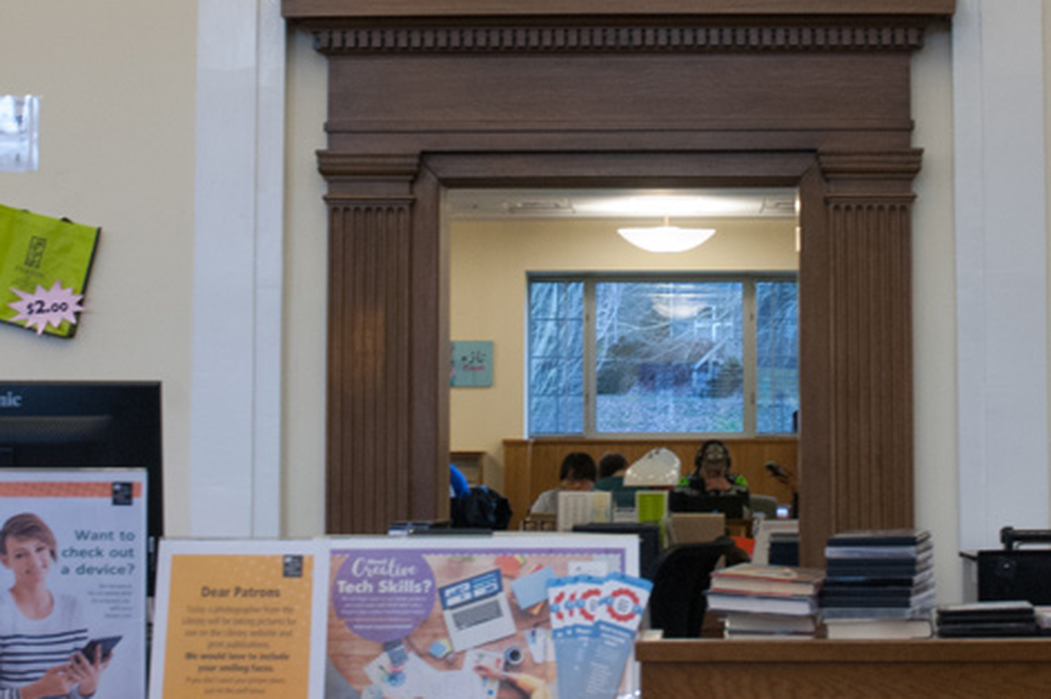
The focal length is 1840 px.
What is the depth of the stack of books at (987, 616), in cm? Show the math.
Edges: (934, 620), (1037, 618)
Physical size ≈ 14.2 cm
Apparent size = √((1037 − 934)² + (620 − 618)²) = 103 px
Distance from the camera = focal length × physical size / apparent size = 1840 × 14.2 / 103 = 253.7 cm
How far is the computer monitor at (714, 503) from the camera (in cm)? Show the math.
Edges: (668, 501), (750, 504)
Physical size ≈ 32.6 cm
Apparent size = √((750 − 668)² + (504 − 501)²) = 82 px
Distance from the camera = focal length × physical size / apparent size = 1840 × 32.6 / 82 = 731.5 cm
